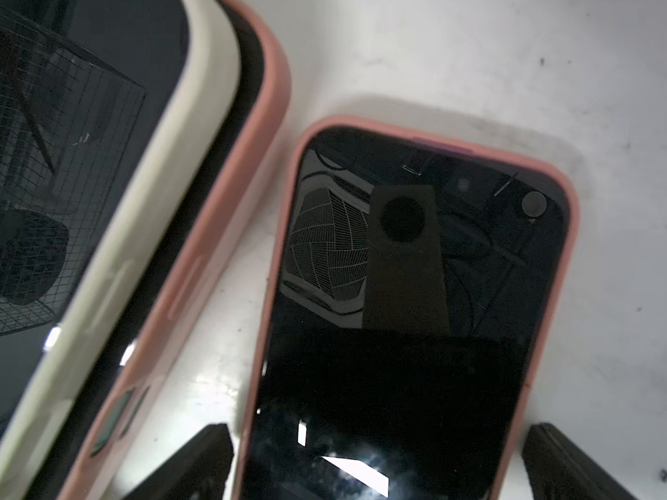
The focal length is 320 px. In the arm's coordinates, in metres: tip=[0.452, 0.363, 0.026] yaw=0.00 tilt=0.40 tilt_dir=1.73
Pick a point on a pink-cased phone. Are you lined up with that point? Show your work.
Pink-cased phone: pixel (438, 143)
Spot straight below the gripper: (371, 447)
Gap right in the picture: about 0.017 m
Gap up in the picture: about 0.080 m
Picture right, in the arm's axes = (cos(yaw), sin(yaw)) = (cos(0.00), sin(0.00)) = (1.000, 0.000)
Picture up, in the arm's axes = (-sin(yaw), cos(yaw)) = (0.000, 1.000)
Move = gap right * picture right + gap up * picture up = 0.017 * (1.000, 0.000) + 0.080 * (0.000, 1.000) = (0.017, 0.080) m
Goal = tip + move = (0.452, 0.363) + (0.017, 0.080) = (0.469, 0.443) m
Length of the move = sqrt(0.017^2 + 0.080^2) = 0.082 m
Lined up (within 0.02 m)? 0.082 >= 0.02, so no
